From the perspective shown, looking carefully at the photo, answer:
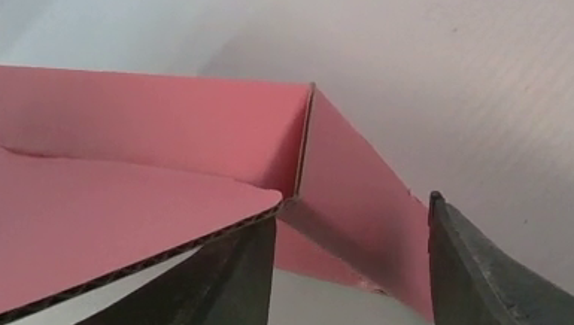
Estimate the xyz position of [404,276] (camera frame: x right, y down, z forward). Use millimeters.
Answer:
(30, 28, 160)

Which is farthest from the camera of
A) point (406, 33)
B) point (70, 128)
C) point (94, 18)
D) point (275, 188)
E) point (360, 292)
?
point (94, 18)

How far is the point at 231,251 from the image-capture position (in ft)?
0.361

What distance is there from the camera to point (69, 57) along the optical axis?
32.5cm

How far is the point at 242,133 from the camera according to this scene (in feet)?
0.417

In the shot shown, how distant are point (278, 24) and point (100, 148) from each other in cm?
13.1

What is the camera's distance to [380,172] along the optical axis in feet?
0.492

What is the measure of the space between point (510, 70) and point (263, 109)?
3.92 inches

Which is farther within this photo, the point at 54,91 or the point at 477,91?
the point at 477,91

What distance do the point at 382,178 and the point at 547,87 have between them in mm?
68

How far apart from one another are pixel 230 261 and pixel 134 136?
47 mm

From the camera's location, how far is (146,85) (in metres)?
0.146

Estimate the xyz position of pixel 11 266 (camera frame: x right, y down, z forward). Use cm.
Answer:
(-4.0, 1.5, 10.0)

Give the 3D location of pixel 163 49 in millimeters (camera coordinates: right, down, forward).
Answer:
(-53, -50, 288)

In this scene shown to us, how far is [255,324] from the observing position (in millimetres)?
112

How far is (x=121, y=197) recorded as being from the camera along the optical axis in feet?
0.394

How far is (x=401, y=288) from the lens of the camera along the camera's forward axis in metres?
0.162

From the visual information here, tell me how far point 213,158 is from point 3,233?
0.125ft

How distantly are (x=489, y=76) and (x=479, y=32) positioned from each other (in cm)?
1.8

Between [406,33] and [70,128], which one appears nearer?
[70,128]

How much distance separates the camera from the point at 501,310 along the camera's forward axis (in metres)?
0.083

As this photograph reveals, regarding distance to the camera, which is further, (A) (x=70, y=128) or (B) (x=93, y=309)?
(B) (x=93, y=309)

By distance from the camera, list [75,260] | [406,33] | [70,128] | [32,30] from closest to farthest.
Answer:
[75,260], [70,128], [406,33], [32,30]
